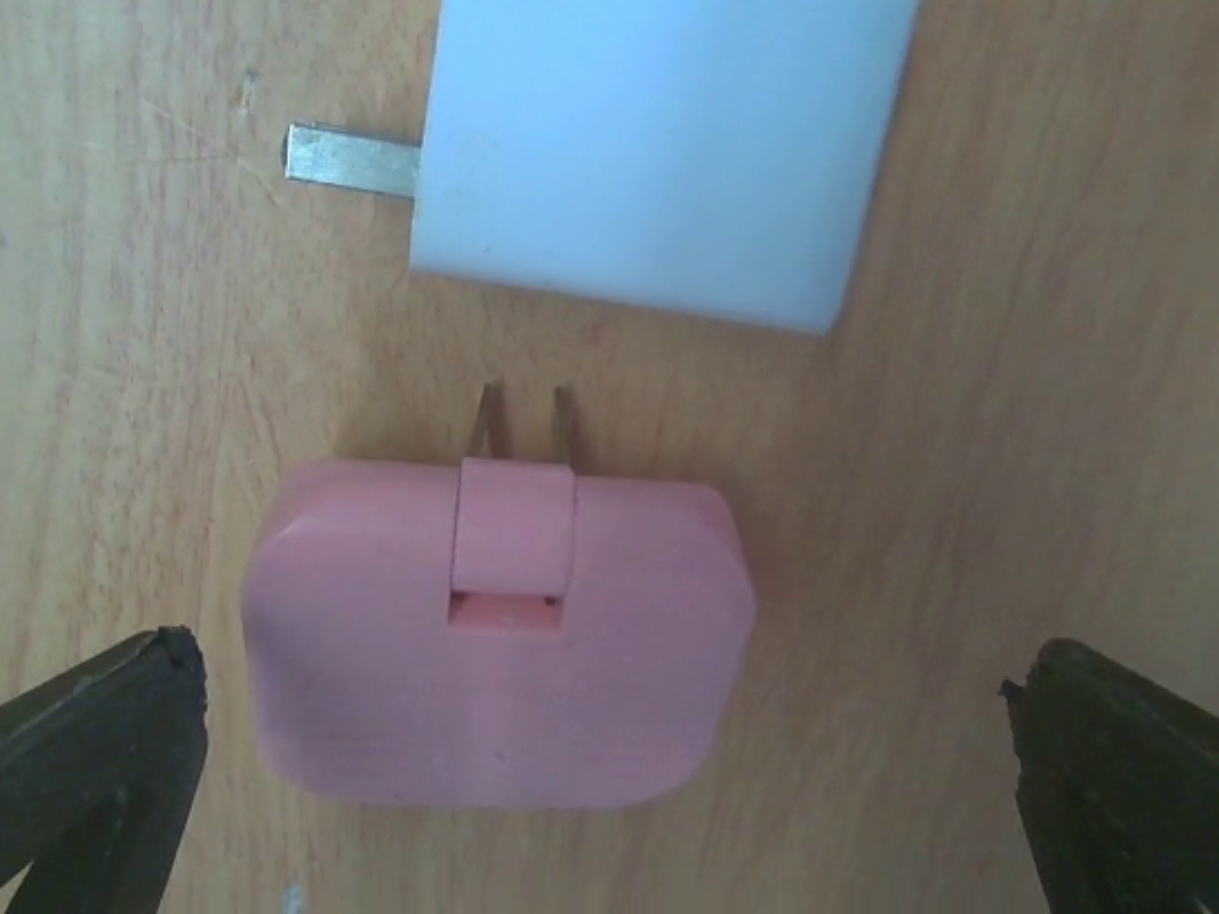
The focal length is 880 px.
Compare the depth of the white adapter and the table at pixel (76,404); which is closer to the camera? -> The white adapter.
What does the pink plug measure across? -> 6.4 cm.
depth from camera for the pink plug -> 11.2 cm.
